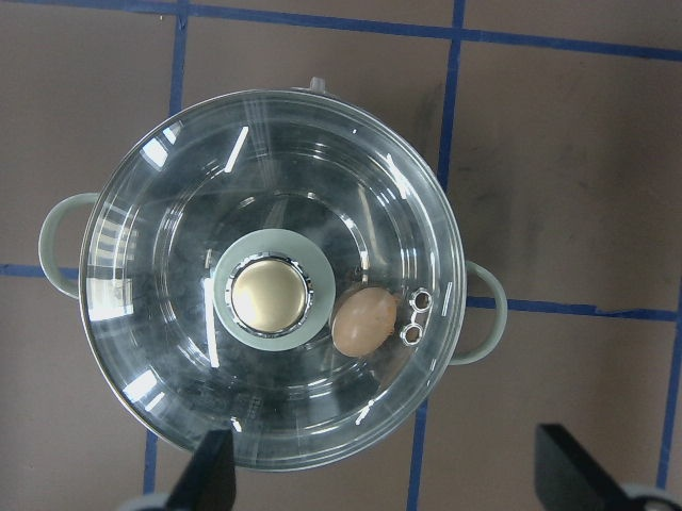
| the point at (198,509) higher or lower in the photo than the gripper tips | lower |
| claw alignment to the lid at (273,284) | left: 1.9 in, up: 1.4 in |
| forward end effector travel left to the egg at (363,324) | 8.1 in |
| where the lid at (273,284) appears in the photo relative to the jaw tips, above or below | above |
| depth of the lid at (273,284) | 9.7 in |
